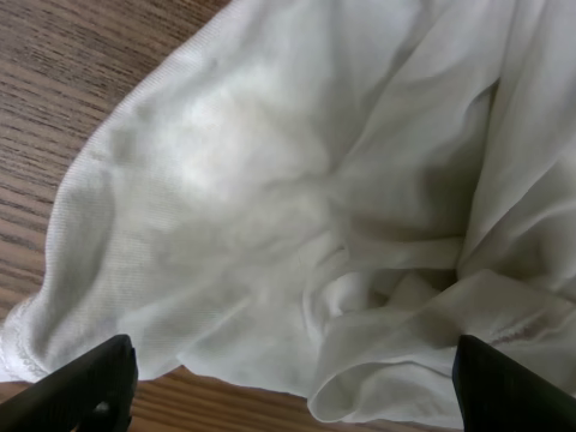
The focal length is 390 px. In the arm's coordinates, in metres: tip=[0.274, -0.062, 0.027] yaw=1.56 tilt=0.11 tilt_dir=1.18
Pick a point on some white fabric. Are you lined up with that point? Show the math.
White fabric: at (376, 181)
Going straight down, the gripper lands at: (285, 280)
Error right in the image ≈ 0.025 m
Error up in the image ≈ 0.033 m
Image right, in the arm's axes = (cos(yaw), sin(yaw)) = (cos(1.56), sin(1.56)) = (0.011, 1.000)
Image up, in the arm's axes = (-sin(yaw), cos(yaw)) = (-1.000, 0.011)
Move = error right * image right + error up * image up = 0.025 * (0.011, 1.000) + 0.033 * (-1.000, 0.011) = (-0.033, 0.025) m
Goal = tip + move = (0.274, -0.062) + (-0.033, 0.025) = (0.241, -0.037) m
Length of the move = sqrt((-0.033)^2 + 0.025^2) = 0.041 m
Lined up (within 0.02 m)? 0.041 >= 0.02, so no
